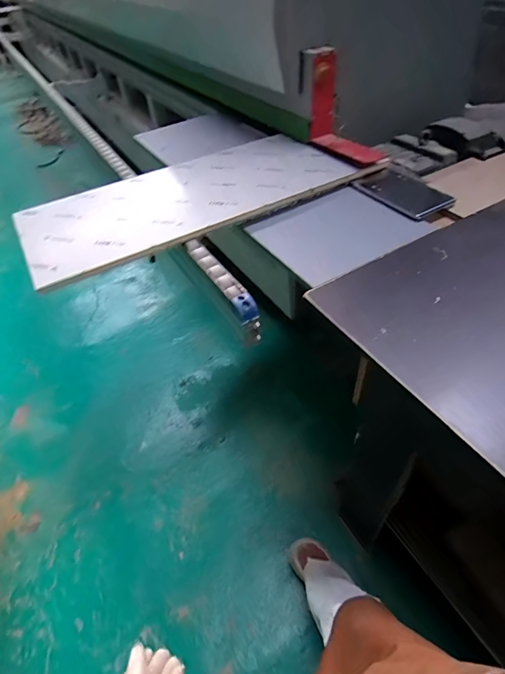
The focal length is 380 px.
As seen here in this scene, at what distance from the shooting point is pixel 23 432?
1.69m

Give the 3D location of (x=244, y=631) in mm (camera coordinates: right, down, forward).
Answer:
(-22, 862, 1126)

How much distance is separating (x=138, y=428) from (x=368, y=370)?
1.15 metres

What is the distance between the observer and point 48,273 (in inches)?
32.81

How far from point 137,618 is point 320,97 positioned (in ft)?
5.40

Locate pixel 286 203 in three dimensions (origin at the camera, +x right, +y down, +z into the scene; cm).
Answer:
(8.7, -34.3, 98.8)

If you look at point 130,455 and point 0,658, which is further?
point 130,455

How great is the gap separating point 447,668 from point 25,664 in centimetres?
124.6

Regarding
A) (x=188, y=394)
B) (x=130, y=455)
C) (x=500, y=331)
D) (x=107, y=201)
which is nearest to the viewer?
(x=500, y=331)

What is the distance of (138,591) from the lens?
1.22 meters

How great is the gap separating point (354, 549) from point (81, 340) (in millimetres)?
1622

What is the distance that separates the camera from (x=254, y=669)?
105.5 cm

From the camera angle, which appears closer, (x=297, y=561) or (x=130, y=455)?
(x=297, y=561)

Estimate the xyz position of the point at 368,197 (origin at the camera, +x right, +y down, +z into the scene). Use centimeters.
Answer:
(30.9, -37.2, 102.3)

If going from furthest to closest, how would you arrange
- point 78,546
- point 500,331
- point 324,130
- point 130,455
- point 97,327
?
point 97,327
point 130,455
point 78,546
point 324,130
point 500,331

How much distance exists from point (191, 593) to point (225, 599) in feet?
0.37

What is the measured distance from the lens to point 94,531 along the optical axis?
131.9 cm

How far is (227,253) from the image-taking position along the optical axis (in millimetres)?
2071

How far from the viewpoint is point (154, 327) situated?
2.04 meters

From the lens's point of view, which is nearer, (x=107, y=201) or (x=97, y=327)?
(x=107, y=201)

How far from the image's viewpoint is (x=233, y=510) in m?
1.36

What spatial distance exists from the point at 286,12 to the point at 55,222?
81.3 cm

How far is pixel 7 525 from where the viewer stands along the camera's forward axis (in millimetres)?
1369
